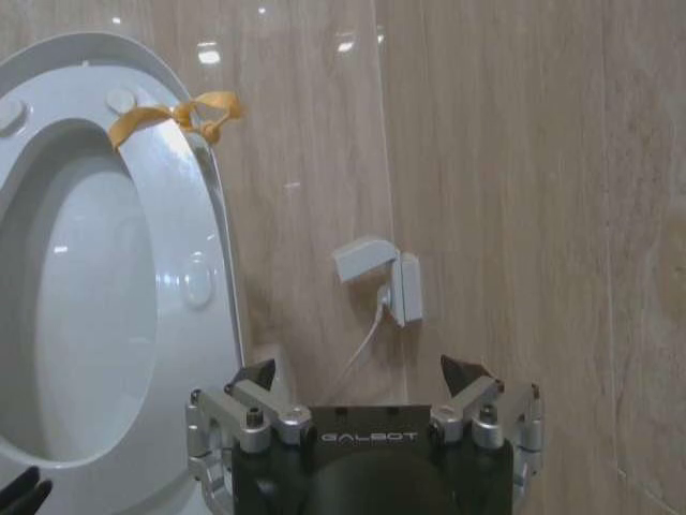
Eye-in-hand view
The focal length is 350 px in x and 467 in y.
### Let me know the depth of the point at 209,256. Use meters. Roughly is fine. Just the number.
0.40

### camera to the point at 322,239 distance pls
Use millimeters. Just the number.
797

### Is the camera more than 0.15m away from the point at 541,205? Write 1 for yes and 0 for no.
1

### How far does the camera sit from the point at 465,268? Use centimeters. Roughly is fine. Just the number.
48

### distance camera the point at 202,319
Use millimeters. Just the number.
387

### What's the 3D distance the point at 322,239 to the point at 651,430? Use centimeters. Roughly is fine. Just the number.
63

